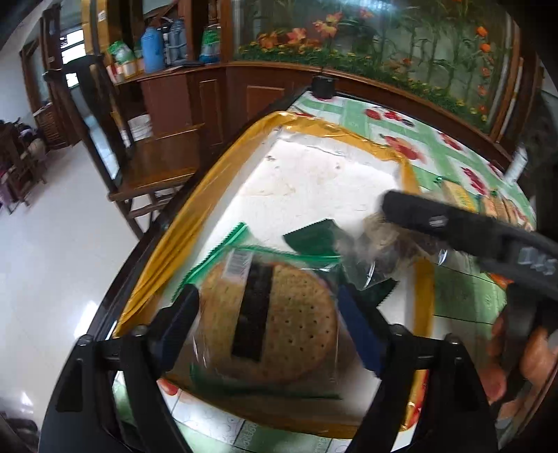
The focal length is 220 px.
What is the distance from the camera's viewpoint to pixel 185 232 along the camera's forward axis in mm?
143

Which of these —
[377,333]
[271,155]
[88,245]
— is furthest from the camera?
[88,245]

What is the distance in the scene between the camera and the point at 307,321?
0.333 feet

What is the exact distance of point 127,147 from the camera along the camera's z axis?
814 mm

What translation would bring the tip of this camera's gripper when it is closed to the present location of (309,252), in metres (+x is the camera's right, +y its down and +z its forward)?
(0.034, -0.015, 0.041)

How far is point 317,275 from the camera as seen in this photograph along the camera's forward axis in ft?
0.405

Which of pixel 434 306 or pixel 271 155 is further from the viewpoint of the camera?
pixel 271 155

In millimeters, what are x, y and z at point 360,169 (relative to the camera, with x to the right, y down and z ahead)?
(119, -76, 252)

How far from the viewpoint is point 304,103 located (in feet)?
1.356

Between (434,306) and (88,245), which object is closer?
(434,306)

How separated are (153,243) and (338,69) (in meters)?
1.257

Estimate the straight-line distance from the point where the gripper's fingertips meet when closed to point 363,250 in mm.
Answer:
69

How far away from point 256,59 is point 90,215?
154.8 cm

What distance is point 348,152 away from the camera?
256 millimetres

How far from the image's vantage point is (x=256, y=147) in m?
0.222

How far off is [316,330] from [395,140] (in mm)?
391

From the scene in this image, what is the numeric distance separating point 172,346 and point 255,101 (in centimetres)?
136.4

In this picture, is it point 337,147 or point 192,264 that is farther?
point 337,147

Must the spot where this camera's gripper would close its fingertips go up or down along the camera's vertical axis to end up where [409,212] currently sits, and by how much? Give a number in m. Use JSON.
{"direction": "up", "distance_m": 0.042}

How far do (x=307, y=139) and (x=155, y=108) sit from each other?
141.7 cm

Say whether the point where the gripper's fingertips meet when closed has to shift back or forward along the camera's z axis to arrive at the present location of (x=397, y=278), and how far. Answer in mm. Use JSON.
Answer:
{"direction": "forward", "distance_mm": 22}

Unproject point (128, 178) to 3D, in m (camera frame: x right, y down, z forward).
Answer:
(-0.524, -0.186, 0.667)

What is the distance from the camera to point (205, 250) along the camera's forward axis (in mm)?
163

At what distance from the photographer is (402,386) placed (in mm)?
41

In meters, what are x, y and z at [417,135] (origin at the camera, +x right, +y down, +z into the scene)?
(0.344, -0.215, 0.375)

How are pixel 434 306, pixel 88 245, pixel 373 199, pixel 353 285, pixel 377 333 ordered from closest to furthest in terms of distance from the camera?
1. pixel 377 333
2. pixel 353 285
3. pixel 434 306
4. pixel 373 199
5. pixel 88 245

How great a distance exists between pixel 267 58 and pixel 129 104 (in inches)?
48.56
